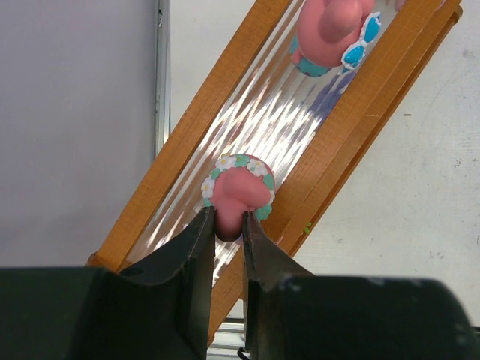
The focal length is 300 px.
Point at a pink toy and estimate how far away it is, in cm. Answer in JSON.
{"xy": [331, 24], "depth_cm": 13.8}
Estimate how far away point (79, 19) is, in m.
0.323
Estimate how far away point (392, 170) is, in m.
0.479
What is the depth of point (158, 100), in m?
0.535
